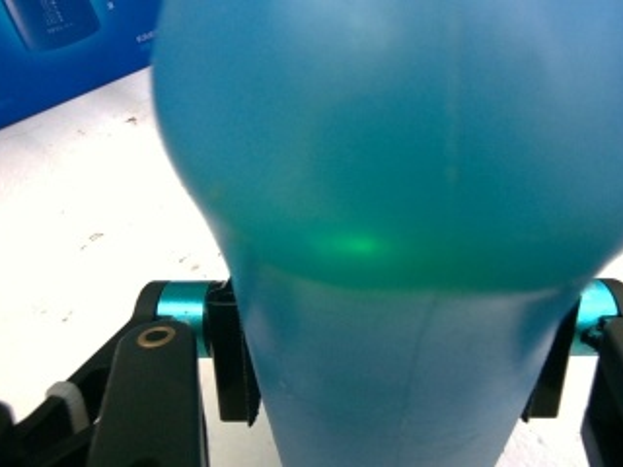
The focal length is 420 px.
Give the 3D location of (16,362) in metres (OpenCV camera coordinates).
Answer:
(-0.140, 0.062, 0.206)

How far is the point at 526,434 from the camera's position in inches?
6.36

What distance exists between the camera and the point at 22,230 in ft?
0.903

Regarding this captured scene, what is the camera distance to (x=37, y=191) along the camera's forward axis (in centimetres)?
30.5

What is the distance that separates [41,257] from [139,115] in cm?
16.4

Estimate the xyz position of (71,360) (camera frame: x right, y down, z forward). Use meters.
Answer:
(-0.113, 0.060, 0.204)

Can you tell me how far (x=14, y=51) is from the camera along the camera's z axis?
1.169 ft

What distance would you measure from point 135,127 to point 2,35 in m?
0.123

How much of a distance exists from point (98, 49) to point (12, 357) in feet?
1.015

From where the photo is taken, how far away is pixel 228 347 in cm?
8.1

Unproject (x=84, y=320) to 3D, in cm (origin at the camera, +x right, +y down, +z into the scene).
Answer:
(-11.5, 4.4, 22.0)

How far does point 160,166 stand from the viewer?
1.023 feet

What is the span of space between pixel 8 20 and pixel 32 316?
26.3 cm

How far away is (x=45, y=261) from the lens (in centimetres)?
25.3

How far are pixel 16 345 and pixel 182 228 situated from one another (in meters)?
0.101

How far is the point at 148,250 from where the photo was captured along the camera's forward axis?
0.825 ft

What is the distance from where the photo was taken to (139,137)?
0.344m
